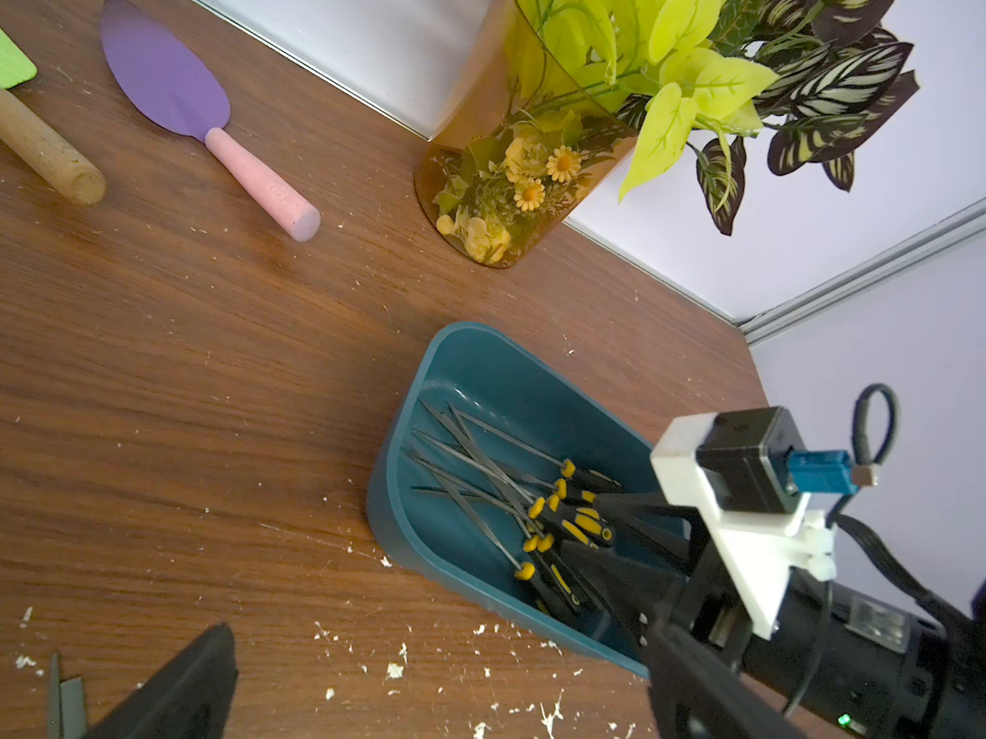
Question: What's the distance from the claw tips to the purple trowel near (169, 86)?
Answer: Close to 15.7 inches.

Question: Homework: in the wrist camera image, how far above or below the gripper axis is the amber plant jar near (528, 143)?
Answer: The amber plant jar near (528, 143) is 4.1 inches up.

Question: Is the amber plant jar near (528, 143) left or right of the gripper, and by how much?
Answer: It comes to 2.9 inches right.

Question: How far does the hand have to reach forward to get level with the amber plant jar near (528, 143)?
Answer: Looks like 12.6 inches.

